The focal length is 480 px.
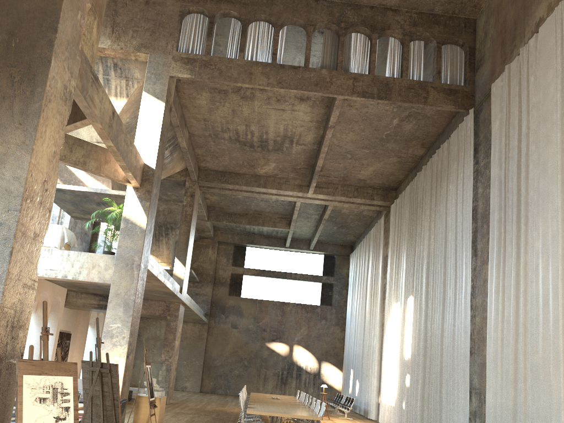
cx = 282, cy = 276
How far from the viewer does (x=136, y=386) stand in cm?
2681

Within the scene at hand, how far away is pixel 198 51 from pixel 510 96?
25.9 feet

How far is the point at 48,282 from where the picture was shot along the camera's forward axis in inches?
642

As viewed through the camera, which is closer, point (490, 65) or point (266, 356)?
point (490, 65)

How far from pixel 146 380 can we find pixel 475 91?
11.1m

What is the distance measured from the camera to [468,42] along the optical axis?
13.1 meters

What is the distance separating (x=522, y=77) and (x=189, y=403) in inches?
626

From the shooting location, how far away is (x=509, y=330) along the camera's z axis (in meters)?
9.44

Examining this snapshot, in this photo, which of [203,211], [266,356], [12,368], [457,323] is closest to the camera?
[12,368]

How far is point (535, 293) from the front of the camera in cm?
866

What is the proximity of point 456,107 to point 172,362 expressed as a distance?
1286 centimetres

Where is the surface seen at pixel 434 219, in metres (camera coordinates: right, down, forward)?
(4.52, -1.71, 14.37)

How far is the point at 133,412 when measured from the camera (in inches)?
569

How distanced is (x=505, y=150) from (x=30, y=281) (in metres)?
9.48

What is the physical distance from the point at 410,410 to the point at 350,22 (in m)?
11.2

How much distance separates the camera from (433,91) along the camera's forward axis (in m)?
12.7

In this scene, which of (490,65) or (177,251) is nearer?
(490,65)

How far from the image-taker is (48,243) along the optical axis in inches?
492

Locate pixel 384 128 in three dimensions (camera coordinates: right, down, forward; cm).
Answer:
(321, -464, 1514)

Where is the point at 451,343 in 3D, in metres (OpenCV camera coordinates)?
(4.23, 1.66, 12.06)

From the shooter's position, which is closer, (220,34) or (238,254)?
(220,34)

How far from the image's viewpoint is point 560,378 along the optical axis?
7.59m

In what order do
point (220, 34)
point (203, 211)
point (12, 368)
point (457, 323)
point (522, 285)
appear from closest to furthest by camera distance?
point (12, 368)
point (522, 285)
point (457, 323)
point (220, 34)
point (203, 211)
